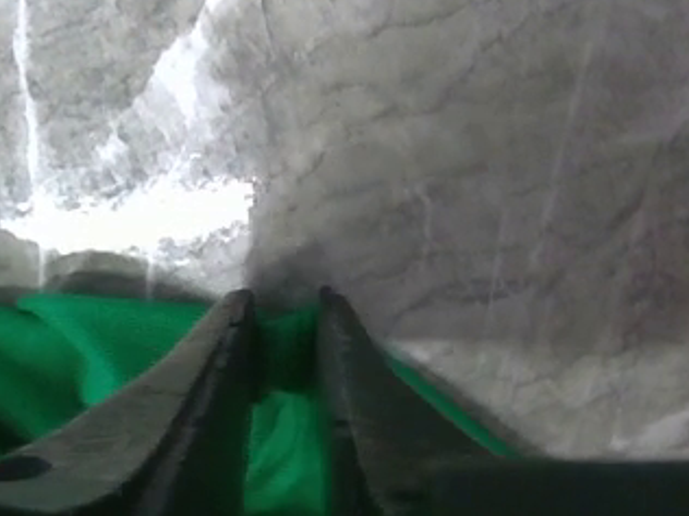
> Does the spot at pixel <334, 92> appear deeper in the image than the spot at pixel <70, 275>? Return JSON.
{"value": false}
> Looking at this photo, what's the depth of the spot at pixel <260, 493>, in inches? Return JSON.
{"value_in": 6.0}
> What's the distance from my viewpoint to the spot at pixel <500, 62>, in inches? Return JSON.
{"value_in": 5.1}
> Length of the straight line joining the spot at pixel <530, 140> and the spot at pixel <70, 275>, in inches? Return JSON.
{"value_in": 3.3}
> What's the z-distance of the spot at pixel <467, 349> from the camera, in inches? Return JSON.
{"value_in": 6.0}
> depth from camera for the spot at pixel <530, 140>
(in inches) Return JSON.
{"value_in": 5.3}
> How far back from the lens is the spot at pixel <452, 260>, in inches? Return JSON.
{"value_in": 5.7}
